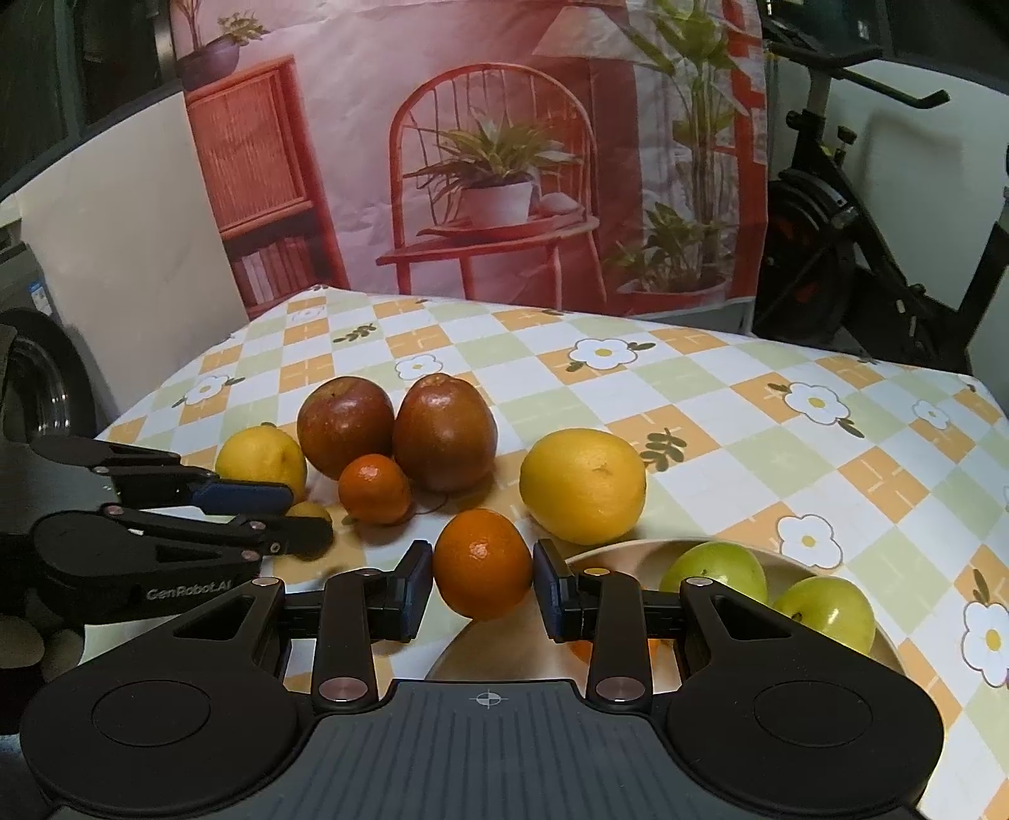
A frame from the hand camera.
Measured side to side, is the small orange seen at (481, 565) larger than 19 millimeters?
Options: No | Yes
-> Yes
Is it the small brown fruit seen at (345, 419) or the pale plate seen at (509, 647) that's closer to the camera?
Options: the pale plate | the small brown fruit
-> the pale plate
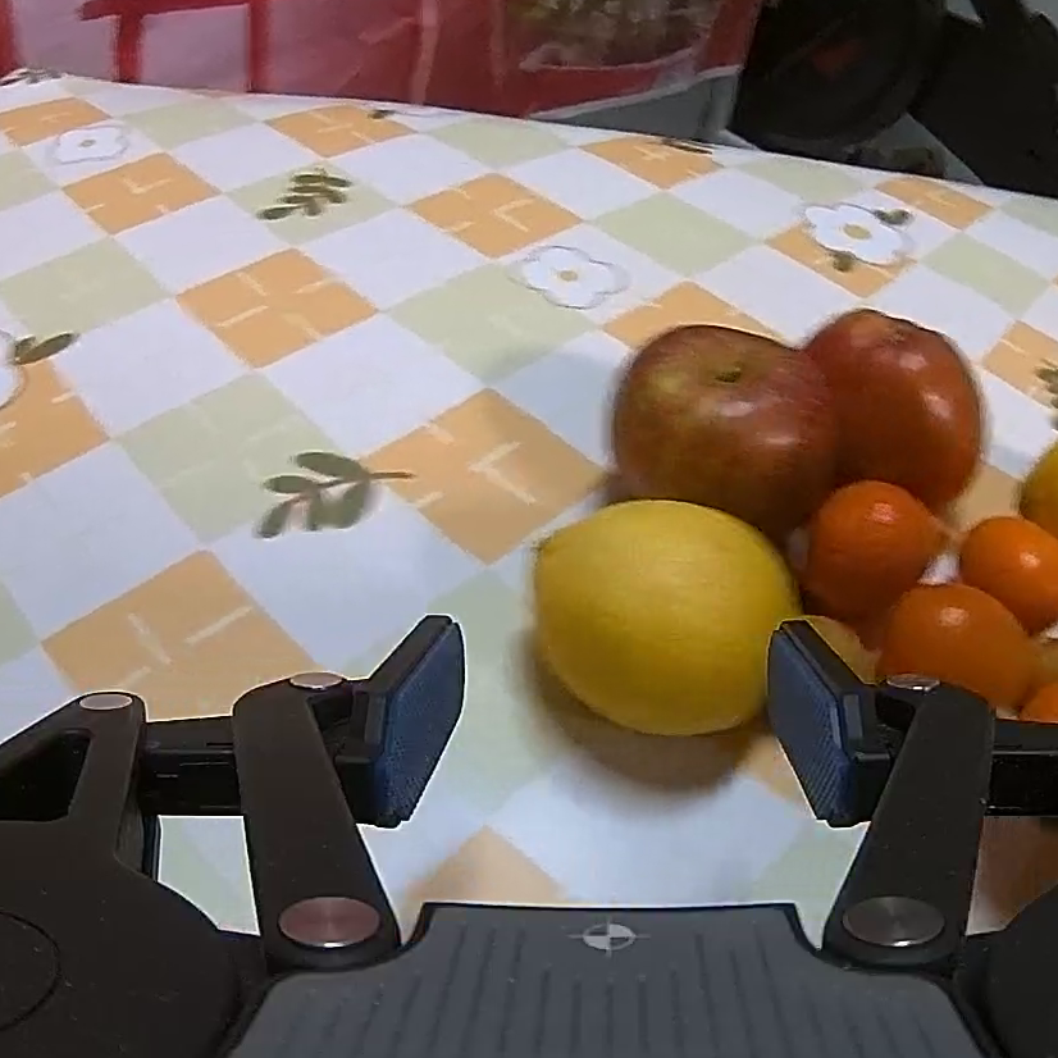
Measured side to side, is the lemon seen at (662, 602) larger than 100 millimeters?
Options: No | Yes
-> No
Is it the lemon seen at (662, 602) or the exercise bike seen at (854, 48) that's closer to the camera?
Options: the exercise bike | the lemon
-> the lemon
